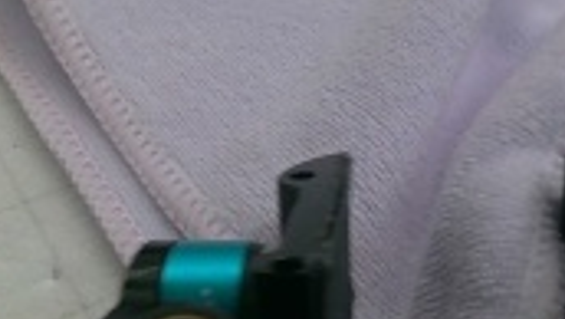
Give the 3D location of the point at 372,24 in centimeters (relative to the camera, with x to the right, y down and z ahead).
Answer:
(2.1, -3.1, 16.5)

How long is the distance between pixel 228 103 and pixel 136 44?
0.90 inches

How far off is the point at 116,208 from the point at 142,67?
3.3 centimetres

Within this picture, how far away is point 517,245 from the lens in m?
0.095

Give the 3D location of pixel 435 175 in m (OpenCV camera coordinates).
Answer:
(0.029, 0.003, 0.130)

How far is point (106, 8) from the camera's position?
0.496 feet

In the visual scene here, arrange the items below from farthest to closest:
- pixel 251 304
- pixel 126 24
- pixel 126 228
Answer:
pixel 126 24 → pixel 126 228 → pixel 251 304

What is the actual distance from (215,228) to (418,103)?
0.057 meters

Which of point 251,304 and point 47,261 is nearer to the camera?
point 251,304

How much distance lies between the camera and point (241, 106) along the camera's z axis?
0.138 m

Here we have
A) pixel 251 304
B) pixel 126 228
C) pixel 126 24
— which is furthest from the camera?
pixel 126 24

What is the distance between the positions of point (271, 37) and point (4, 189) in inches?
2.46

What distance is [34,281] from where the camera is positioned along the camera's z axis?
12.2cm

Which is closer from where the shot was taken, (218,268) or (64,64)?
(218,268)

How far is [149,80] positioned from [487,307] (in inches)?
3.03

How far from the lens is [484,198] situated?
0.334 ft

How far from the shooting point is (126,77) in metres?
0.136

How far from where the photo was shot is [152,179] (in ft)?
0.380

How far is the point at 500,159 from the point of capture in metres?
0.110

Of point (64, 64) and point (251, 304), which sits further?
point (64, 64)

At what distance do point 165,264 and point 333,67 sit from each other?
0.084m

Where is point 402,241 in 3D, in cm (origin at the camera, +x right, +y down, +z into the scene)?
(2.0, 1.4, 11.6)

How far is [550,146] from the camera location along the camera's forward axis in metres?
0.111
